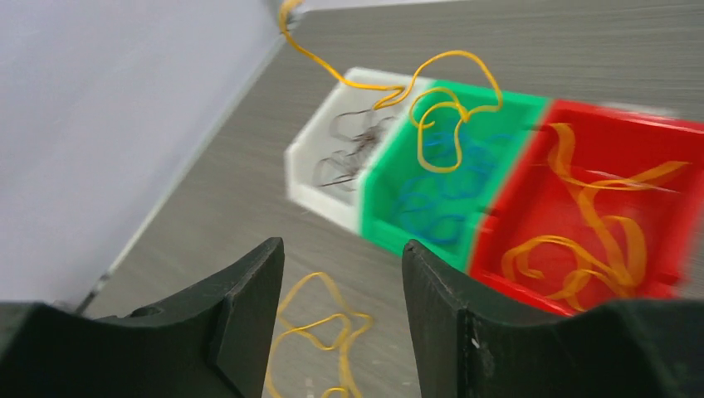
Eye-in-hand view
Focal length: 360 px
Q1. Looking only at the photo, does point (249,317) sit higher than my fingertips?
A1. No.

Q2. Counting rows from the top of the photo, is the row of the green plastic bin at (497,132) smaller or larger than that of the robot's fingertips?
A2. The row number is smaller for the green plastic bin at (497,132).

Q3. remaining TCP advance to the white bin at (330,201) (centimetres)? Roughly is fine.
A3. About 18 centimetres along the axis.

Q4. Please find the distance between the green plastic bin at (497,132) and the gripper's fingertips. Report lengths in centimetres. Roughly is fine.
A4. Distance is 30 centimetres.

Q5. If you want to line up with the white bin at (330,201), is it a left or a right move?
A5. Left, that's it.

